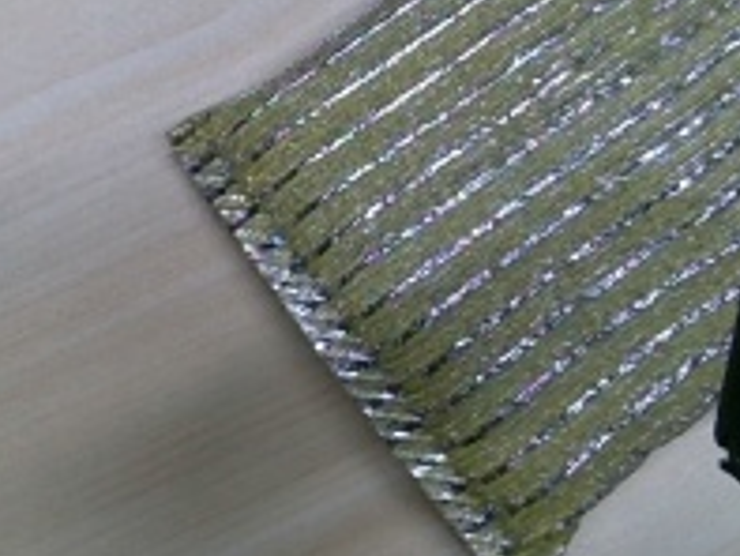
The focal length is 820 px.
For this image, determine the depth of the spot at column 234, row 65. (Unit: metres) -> 0.15 metres
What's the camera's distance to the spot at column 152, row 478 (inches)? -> 6 inches
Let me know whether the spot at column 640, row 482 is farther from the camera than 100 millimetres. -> yes
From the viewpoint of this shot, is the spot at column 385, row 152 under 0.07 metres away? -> no
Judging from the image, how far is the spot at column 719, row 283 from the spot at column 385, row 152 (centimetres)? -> 7 centimetres
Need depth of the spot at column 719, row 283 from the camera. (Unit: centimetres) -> 16 centimetres
